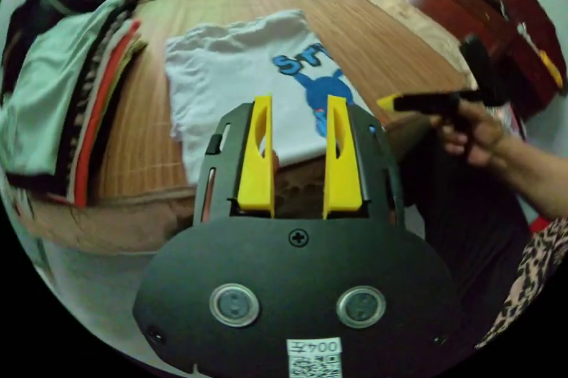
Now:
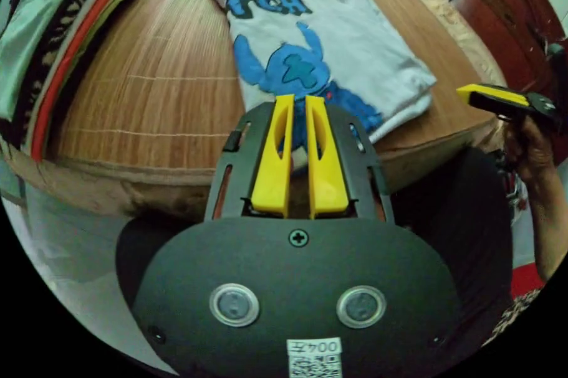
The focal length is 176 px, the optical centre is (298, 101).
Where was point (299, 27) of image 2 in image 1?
[275, 62]
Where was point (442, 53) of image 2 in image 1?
[402, 49]
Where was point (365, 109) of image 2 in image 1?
hidden
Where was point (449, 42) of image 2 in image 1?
[409, 36]
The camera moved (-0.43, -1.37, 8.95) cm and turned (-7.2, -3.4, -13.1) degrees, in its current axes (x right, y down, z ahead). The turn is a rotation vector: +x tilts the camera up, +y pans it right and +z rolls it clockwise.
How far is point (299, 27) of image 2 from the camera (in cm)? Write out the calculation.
In image 1: (275, 62)
Lens distortion: small
Without the rotation = (275, 62) rotated by (7.2, 3.4, 13.1) degrees = (297, 35)
Parallax in y = 35 − 27 = 8 px, too small to triangulate
Depth ≈ 28.0 cm
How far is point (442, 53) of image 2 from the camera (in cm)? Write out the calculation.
In image 1: (402, 49)
Lens distortion: too large to triangulate
Depth ≈ 46.0 cm
